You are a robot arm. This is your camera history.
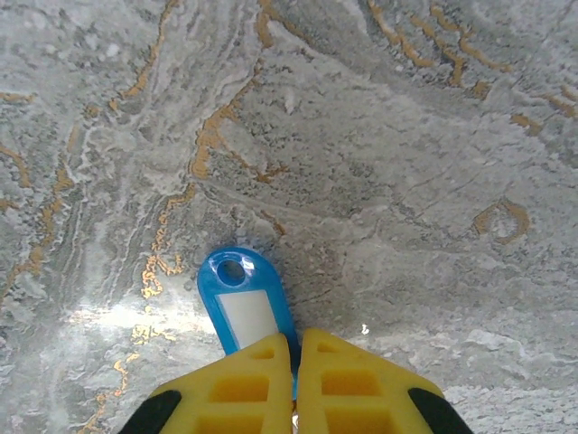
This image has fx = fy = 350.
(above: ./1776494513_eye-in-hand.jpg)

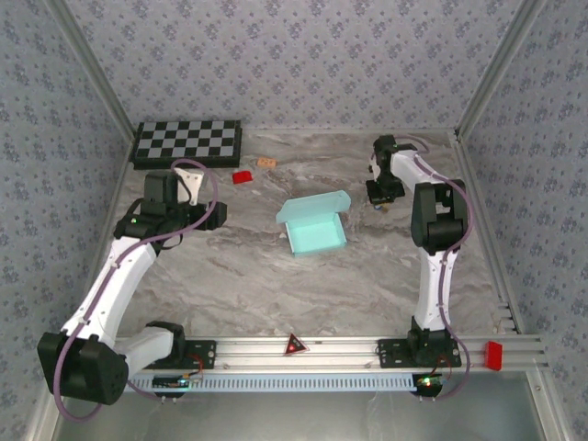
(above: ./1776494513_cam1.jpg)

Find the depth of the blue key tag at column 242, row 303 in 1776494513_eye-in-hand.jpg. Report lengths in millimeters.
Looks like 90 mm.
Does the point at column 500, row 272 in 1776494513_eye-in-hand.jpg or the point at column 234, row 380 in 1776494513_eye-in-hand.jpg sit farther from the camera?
The more distant is the point at column 500, row 272 in 1776494513_eye-in-hand.jpg.
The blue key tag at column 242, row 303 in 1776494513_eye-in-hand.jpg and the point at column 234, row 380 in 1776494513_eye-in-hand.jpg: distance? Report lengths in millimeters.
~22 mm
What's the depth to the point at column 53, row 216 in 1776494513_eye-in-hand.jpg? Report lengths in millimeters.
Maybe 85 mm.
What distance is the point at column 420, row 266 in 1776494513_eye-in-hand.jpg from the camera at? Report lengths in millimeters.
About 93 mm.
